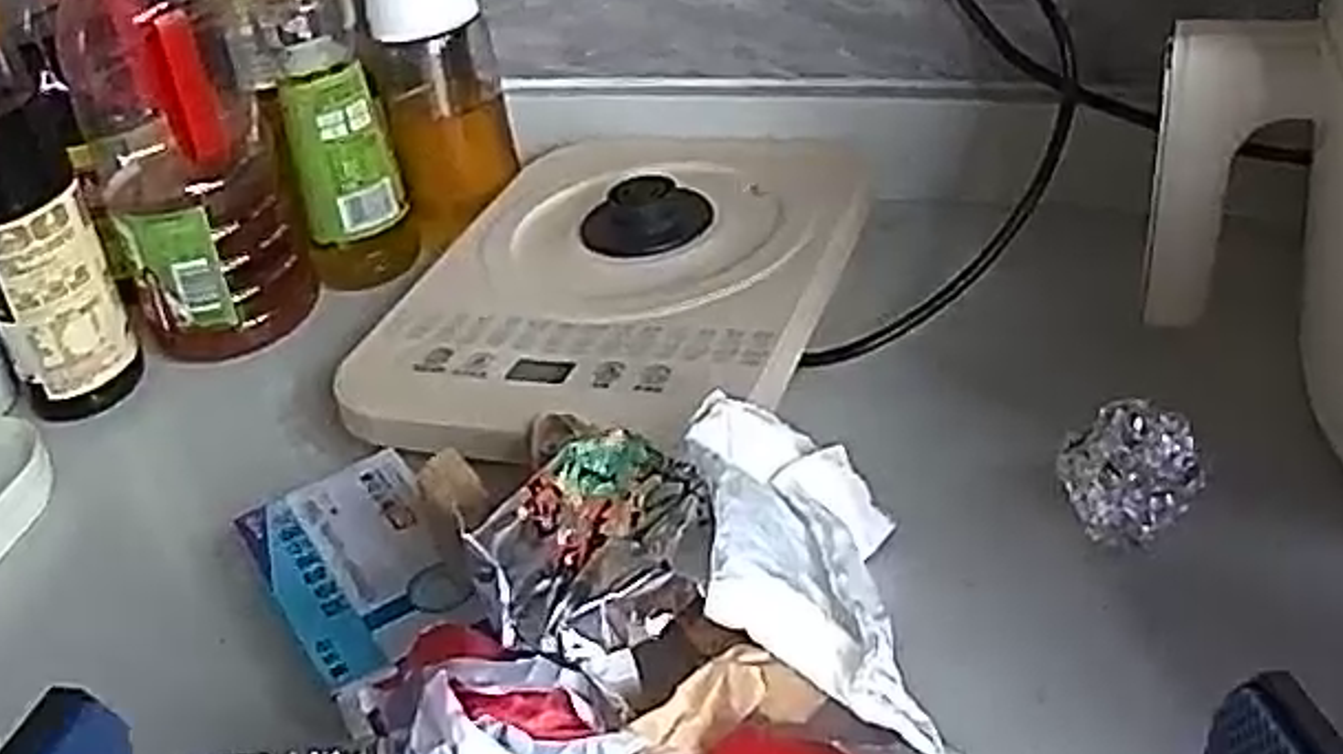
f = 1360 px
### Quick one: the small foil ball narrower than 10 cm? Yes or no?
Yes

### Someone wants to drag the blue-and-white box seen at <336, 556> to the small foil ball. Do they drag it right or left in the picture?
Right

